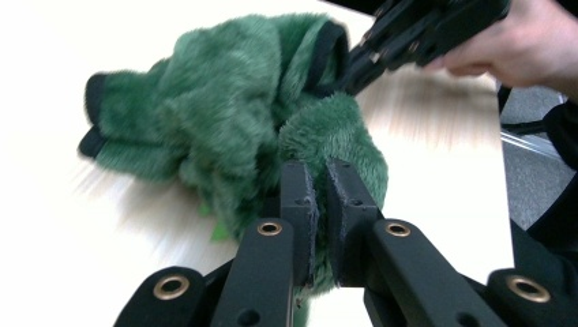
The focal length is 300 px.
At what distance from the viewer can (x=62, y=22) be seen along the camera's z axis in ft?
0.97

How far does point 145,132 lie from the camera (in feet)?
0.52

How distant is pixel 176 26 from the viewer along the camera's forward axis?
0.32 m

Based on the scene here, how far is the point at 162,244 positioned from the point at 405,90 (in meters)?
0.26

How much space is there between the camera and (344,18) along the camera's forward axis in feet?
1.20

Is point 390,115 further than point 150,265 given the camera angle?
Yes

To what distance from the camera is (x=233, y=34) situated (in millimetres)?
158

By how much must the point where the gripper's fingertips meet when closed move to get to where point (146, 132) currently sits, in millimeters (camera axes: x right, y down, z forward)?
(-87, -24, 46)

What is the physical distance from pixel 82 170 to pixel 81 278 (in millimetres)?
76

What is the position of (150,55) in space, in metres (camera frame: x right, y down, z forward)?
(-0.134, -0.105, 0.284)

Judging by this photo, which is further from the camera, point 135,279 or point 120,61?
point 120,61

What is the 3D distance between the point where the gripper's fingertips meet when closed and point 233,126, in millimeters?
49

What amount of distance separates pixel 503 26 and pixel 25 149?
1.175ft

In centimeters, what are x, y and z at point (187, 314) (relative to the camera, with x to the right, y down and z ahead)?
(-1.8, 2.6, 5.1)

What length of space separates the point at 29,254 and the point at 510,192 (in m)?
1.45

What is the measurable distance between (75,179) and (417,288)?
0.745 ft

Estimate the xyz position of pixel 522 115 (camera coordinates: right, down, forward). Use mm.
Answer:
(1166, -243, 1464)

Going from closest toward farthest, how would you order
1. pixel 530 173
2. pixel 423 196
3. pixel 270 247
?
pixel 270 247, pixel 423 196, pixel 530 173

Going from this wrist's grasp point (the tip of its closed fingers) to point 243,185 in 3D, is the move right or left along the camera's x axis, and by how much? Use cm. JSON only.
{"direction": "left", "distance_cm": 3.2}

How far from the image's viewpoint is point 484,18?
19.3 cm

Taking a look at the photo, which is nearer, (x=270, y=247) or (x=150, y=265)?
(x=270, y=247)

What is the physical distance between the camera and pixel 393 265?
6.1 cm

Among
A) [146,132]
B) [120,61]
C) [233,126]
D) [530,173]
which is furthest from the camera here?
[530,173]

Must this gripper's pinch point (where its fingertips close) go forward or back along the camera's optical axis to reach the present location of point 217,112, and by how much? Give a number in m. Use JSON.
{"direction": "forward", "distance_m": 0.019}

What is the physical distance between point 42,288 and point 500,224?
0.31 metres

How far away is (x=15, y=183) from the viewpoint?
0.20 meters

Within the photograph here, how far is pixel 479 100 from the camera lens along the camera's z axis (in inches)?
12.22
